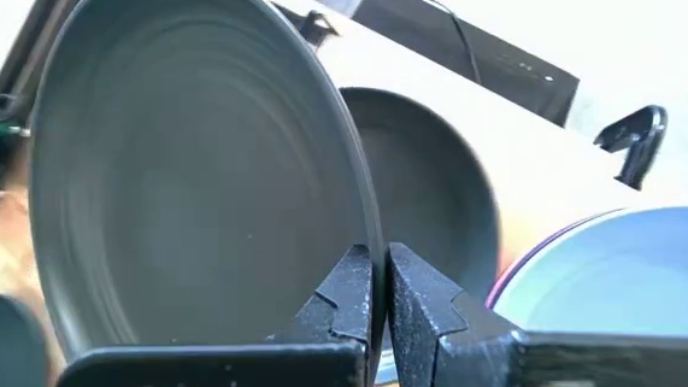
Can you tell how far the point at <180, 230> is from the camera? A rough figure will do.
17 cm.

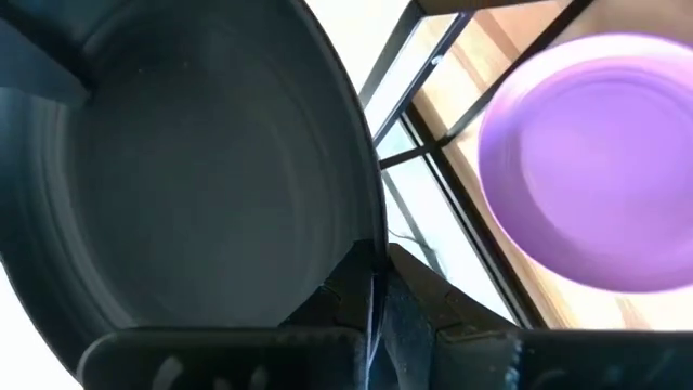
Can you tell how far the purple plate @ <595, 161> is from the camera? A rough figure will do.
28 cm.

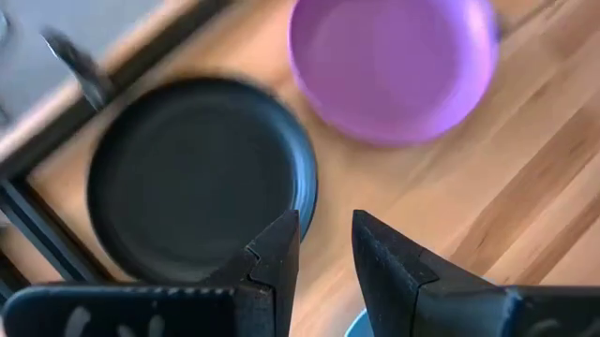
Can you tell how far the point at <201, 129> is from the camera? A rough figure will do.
29 cm.

